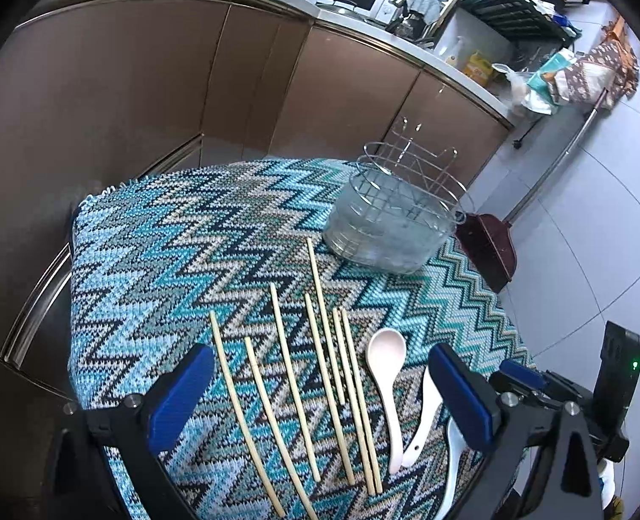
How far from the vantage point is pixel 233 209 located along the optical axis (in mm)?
313

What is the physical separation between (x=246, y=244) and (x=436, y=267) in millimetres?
286

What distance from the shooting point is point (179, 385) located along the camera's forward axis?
3.05 inches

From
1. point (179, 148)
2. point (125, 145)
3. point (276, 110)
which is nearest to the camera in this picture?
point (125, 145)

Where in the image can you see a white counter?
(410, 46)

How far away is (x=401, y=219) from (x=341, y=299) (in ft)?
0.36

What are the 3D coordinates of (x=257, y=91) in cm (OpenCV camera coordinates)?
(-19.0, -51.2, 65.2)

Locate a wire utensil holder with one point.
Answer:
(393, 220)

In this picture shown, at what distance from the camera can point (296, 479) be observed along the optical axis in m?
0.15

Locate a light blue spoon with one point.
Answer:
(451, 462)

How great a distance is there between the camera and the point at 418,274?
14.06 inches

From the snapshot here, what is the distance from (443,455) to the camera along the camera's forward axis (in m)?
0.20

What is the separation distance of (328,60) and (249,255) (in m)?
0.93

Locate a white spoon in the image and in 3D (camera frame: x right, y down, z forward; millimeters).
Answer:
[423,415], at (107, 159, 218)

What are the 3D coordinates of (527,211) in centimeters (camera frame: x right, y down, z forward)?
(81.8, -20.2, 77.9)

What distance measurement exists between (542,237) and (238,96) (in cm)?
105.9

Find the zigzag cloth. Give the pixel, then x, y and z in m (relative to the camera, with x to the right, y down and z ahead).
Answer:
[177, 246], at (-0.155, -0.015, 0.253)

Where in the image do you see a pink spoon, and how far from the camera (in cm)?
(387, 373), 24.0 cm

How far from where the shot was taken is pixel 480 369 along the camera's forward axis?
28.4cm

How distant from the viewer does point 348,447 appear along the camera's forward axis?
0.611 feet

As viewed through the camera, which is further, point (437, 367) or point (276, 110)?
point (276, 110)

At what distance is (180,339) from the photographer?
199 millimetres

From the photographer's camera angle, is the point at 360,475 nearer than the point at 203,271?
Yes
